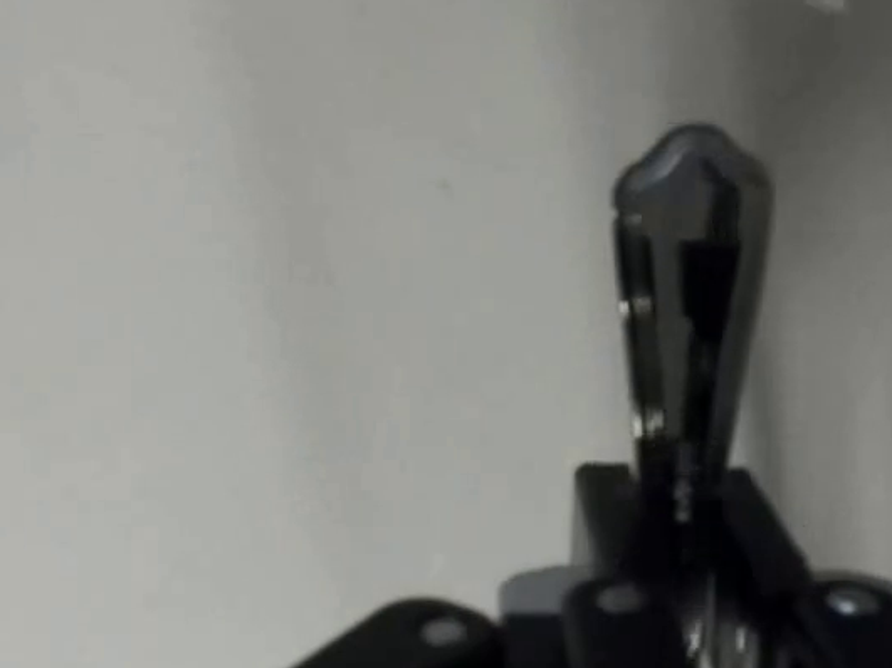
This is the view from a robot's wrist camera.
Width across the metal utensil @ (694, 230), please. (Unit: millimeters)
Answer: The metal utensil @ (694, 230): about 16 mm.
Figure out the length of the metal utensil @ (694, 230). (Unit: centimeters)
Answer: Approximately 5.0 cm.
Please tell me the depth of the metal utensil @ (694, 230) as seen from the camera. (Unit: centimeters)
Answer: 15.6 cm from the camera.
